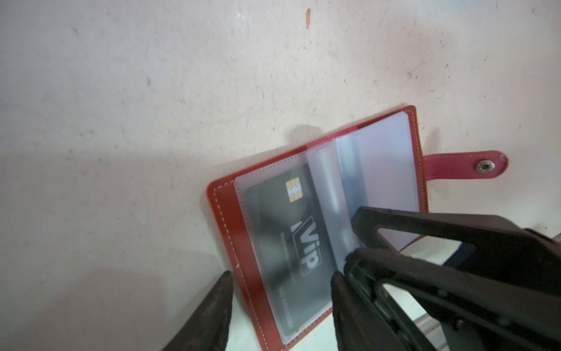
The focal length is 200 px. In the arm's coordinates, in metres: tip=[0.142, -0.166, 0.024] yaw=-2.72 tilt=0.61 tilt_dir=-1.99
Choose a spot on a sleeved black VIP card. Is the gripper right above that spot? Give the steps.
Sleeved black VIP card: at (291, 239)
Going straight down, the gripper lands at: (271, 275)
Offset right in the image ≈ 0.011 m
Offset up in the image ≈ 0.016 m
Image right, in the arm's axes = (cos(yaw), sin(yaw)) = (cos(-2.72), sin(-2.72)) = (-0.912, -0.409)
Image up, in the arm's axes = (-sin(yaw), cos(yaw)) = (0.409, -0.912)
Move = offset right × image right + offset up × image up = 0.011 × (-0.912, -0.409) + 0.016 × (0.409, -0.912) = (-0.003, -0.019) m
New position = tip + move = (0.142, -0.166) + (-0.003, -0.019) = (0.139, -0.185) m
Length of the move = √((-0.003)² + (-0.019)²) = 0.019 m
Lined up (within 0.02 m)? 0.019 < 0.02, so yes
